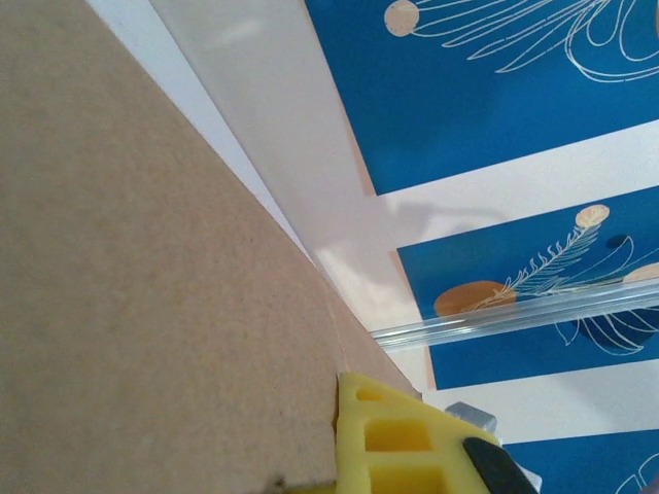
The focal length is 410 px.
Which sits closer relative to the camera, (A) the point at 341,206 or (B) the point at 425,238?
(A) the point at 341,206

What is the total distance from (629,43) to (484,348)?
57.5 cm

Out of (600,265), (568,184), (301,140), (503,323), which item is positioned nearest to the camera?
(301,140)

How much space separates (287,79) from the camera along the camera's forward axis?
46.1cm

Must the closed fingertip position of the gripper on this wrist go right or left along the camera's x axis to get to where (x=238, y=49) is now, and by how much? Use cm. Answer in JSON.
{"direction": "left", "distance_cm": 10.0}

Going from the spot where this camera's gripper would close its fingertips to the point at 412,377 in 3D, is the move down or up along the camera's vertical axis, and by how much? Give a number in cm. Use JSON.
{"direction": "down", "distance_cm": 23.5}

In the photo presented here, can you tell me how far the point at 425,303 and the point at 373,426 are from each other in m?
0.77

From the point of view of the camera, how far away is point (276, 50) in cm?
43.6

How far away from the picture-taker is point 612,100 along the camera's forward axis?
0.49 m

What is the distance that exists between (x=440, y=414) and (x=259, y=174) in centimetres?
51.6

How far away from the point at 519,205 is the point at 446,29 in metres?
0.30

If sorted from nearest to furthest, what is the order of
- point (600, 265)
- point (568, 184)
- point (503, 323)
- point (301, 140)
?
point (301, 140) → point (568, 184) → point (600, 265) → point (503, 323)

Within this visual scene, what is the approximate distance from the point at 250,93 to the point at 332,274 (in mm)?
357

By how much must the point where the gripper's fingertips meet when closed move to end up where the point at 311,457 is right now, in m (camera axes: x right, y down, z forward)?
(-0.004, -0.004, -0.035)

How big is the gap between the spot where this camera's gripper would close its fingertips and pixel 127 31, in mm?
353

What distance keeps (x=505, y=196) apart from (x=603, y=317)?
0.39 metres

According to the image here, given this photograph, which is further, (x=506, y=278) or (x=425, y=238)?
(x=506, y=278)

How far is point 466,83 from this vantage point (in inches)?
18.49

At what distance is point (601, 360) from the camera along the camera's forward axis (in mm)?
733

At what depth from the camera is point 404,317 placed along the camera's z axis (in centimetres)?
84.7

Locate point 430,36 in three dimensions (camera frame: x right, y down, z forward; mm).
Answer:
(108, -224, 430)

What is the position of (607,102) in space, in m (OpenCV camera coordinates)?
(0.338, -0.176, 0.488)

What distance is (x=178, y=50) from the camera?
39.6 cm

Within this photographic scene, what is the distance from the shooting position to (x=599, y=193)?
59.9cm

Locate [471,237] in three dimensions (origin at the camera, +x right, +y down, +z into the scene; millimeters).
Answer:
(233, -15, 668)

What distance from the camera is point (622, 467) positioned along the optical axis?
63.2 centimetres
